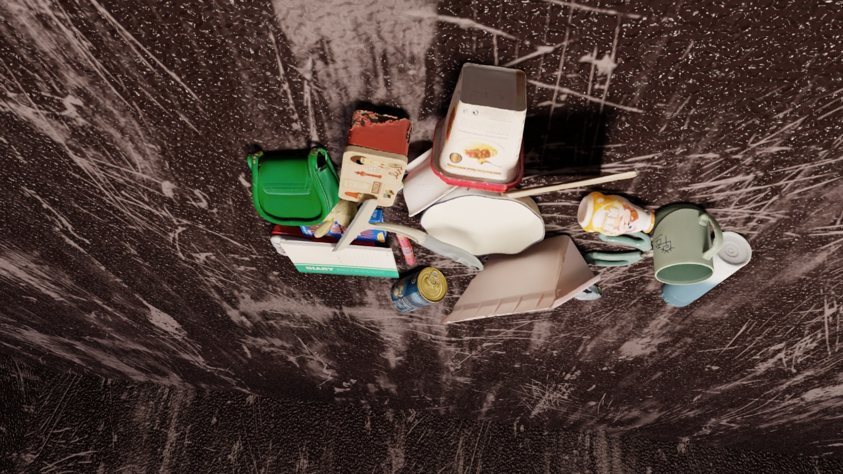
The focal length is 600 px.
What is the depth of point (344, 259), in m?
1.16
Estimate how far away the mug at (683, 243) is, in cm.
92.0
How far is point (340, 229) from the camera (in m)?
1.08
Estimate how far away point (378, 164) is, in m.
0.81
